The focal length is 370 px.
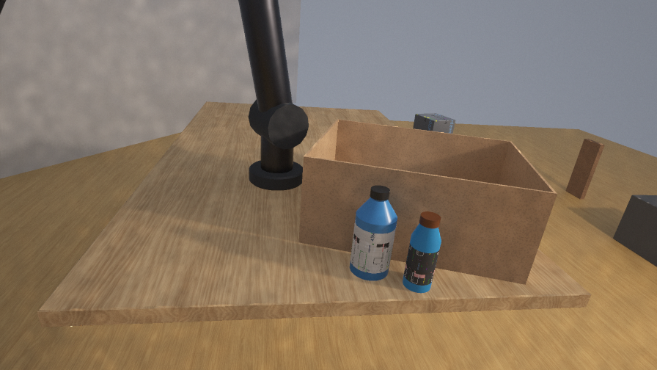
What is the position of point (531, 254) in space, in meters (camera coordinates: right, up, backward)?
(0.333, -0.113, -0.613)

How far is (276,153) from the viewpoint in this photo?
89.4 cm

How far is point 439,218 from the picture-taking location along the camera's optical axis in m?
0.559

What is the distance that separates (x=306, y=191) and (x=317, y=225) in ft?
0.221

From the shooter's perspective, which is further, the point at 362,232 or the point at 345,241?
the point at 345,241

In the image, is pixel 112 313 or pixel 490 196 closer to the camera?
pixel 112 313

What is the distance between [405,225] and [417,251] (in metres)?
0.079

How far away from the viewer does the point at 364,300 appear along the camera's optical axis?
56.7 centimetres

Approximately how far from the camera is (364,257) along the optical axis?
1.961 feet

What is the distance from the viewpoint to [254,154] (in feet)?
3.711

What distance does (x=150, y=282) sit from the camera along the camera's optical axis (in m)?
0.566

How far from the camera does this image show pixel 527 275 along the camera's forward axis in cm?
62.8

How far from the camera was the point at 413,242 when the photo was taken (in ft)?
1.874

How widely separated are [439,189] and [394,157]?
31.1cm

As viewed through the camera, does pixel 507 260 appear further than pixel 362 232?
Yes

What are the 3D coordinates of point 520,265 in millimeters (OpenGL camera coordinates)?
(321, -134, -624)

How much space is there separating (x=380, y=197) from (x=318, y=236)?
0.551 feet

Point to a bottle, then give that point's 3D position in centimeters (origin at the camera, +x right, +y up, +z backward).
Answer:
(422, 253), at (14.2, -10.3, -56.5)
